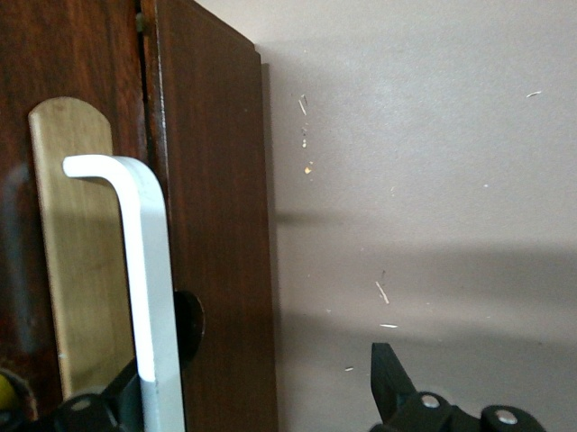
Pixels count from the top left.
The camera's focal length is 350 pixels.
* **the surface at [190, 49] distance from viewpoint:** 17.7 centimetres
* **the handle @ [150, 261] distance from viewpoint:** 12.0 centimetres
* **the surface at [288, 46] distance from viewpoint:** 24.6 centimetres
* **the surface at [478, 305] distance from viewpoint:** 22.0 centimetres
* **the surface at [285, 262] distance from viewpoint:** 26.8 centimetres
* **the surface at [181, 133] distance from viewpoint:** 17.1 centimetres
